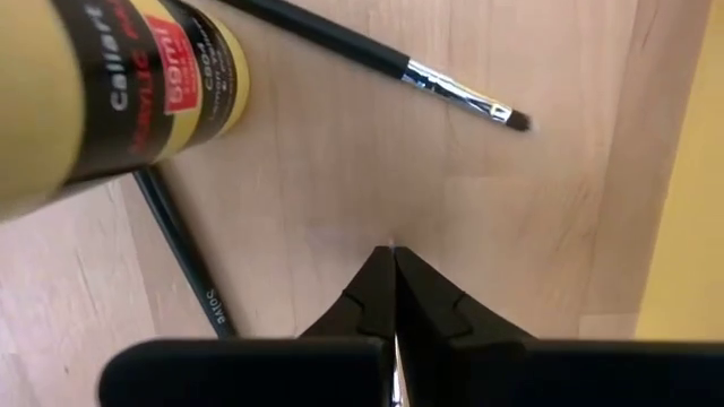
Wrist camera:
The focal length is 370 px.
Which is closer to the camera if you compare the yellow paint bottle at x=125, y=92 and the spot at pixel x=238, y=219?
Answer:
The yellow paint bottle at x=125, y=92.
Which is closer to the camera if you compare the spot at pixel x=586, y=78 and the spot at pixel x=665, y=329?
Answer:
The spot at pixel x=586, y=78.
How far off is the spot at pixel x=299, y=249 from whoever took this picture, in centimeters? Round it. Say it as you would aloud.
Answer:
Eleven centimetres.
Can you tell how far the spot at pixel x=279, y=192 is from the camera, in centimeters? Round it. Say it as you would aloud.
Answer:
Eleven centimetres.
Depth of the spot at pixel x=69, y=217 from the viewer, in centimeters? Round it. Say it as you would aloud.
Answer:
Eleven centimetres.
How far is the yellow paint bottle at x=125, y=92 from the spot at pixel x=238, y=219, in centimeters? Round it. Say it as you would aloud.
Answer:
Seven centimetres.
